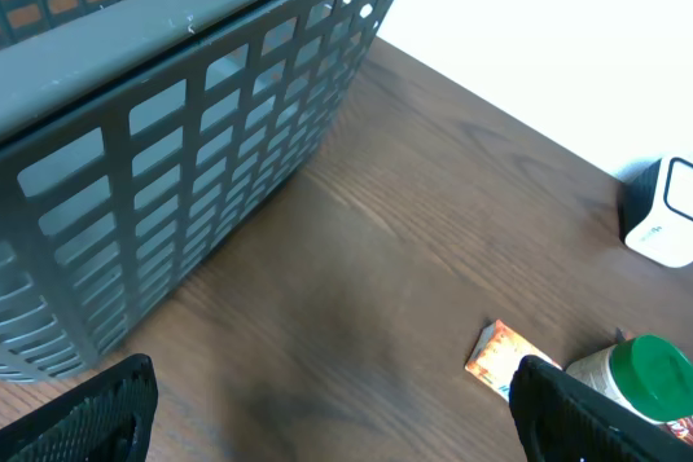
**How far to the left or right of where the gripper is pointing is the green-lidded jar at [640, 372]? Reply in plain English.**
For the fingers to line up with the green-lidded jar at [640, 372], the hand should shift 0.244 meters right.

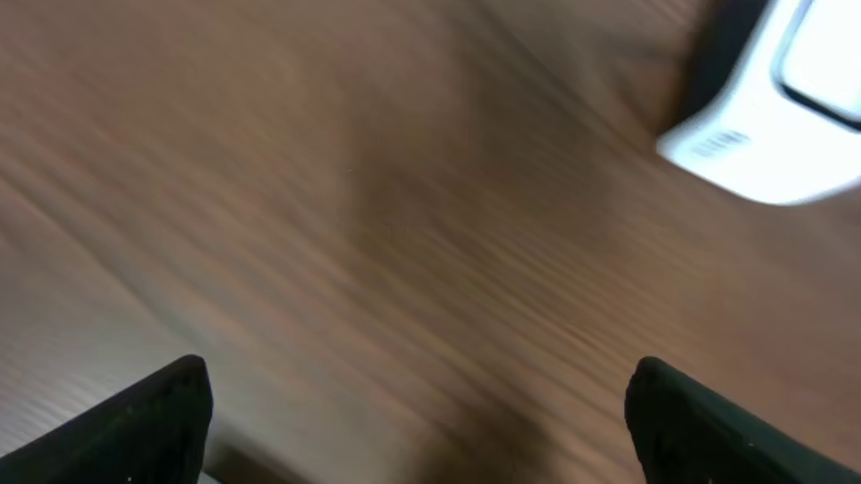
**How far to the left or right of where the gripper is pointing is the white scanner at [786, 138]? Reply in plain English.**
For the fingers to line up with the white scanner at [786, 138], the hand should shift 0.169 meters right.

